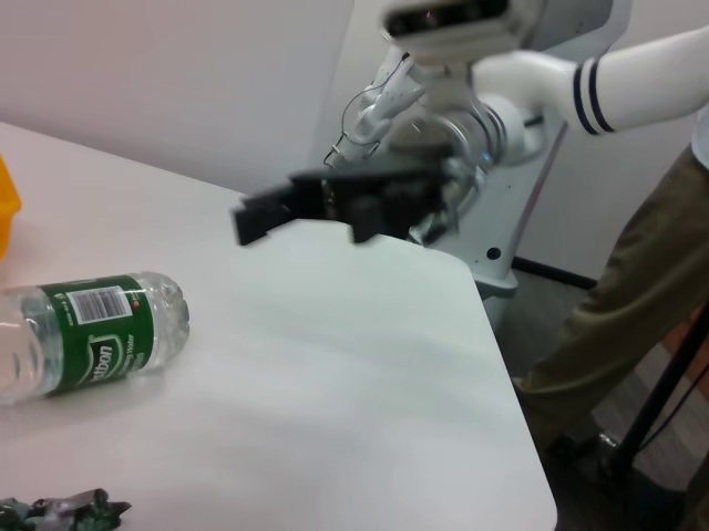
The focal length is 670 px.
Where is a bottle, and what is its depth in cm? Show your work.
Pixel: (86, 332)
Edge pixels: (84, 281), (97, 382)
Size in the image = √((97 - 84)² + (382 - 281)²) = 102 px
Actual size ≈ 5.8 cm
Distance from the camera = focal length × actual size / size in the image = 670 × 5.8 / 102 = 38.1 cm
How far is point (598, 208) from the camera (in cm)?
290.3
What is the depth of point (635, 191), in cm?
287.5
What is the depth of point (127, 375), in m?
0.423
